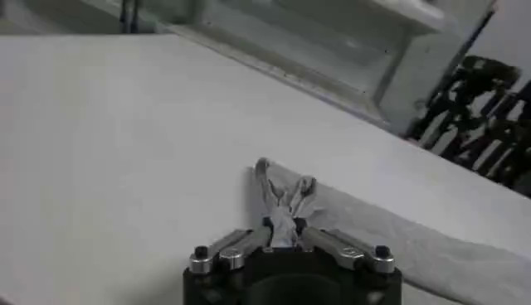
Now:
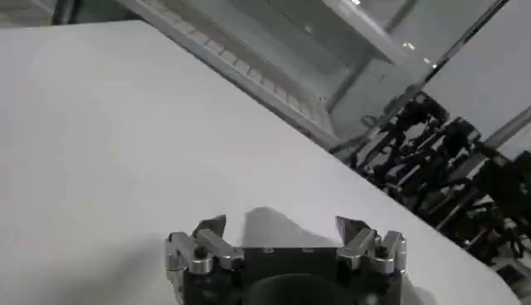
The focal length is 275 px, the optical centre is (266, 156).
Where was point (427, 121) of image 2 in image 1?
[494, 87]
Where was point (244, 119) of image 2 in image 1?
[275, 97]
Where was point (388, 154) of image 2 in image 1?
[455, 132]
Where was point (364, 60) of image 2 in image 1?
[405, 42]
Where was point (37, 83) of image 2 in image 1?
[84, 66]
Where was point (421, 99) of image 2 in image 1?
[481, 64]
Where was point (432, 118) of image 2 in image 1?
[500, 82]
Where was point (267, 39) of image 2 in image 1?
[300, 45]
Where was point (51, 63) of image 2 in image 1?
[96, 56]
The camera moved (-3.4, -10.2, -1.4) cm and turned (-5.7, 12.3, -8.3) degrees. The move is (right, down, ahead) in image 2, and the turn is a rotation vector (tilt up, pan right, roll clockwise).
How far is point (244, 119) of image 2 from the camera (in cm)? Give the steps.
Match in image 1: (275, 97)
Lens distortion: small
With the camera's turn undone = (275, 97) rotated by (5.7, -12.3, 8.3) degrees = (226, 64)
Shift in y = 64 - 119 = -55 px
Pixels from centre = 64 - 156 = -92 px
Depth = (focal length × move down - pixels from centre × move ahead) / shift = (275 × (-10.2) - (-92) × (-1.4)) / (-55) = (-2805 - 128.8) / (-55) = -2933.8 / (-55) = 53.3 cm
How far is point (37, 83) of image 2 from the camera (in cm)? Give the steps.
Match in image 1: (84, 66)
Lens distortion: small
With the camera's turn undone = (84, 66) rotated by (5.7, -12.3, 8.3) degrees = (-7, -24)
Shift in y = -24 - 83 = -107 px
Pixels from centre = -24 - 156 = -180 px
Depth = (focal length × move down - pixels from centre × move ahead) / shift = (275 × (-10.2) - (-180) × (-1.4)) / (-107) = (-2805 - 252) / (-107) = -3057 / (-107) = 28.6 cm
